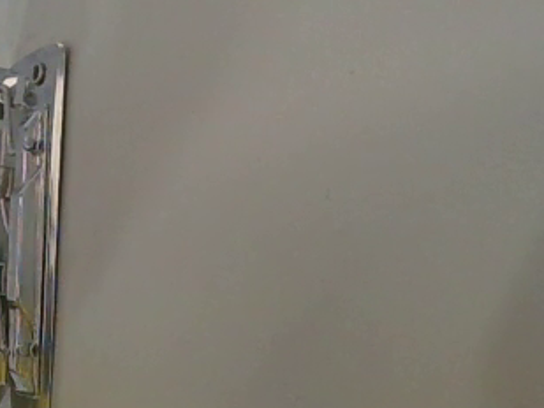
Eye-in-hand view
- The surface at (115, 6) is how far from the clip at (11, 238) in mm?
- 65 mm.
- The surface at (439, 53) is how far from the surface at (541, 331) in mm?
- 40 mm.
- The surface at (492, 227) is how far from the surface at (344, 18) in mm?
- 42 mm.
